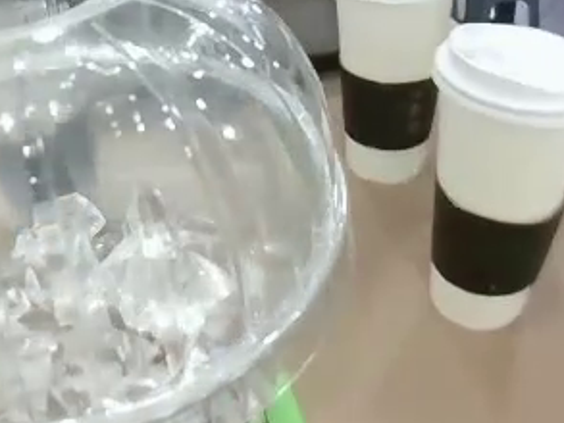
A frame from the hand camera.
(1) How distant is the surface at 87,175 from the surface at 270,127?
Solution: 2.9cm
(2) The surface at 91,314: less than 6.5cm from camera? True or false?
Solution: false
(3) i need the depth for the surface at 285,323
Solution: 9.9cm
(4) Camera-to-surface at 358,12 range?
Solution: 44.0cm
(5) How far does the camera sit from the surface at 272,241?
Solution: 10.2cm
(6) Looking at this photo, what's the depth of the surface at 233,218?
Solution: 10.1cm
(7) Quick check: how far is the surface at 358,12 from the surface at 233,218?
Solution: 36.8cm
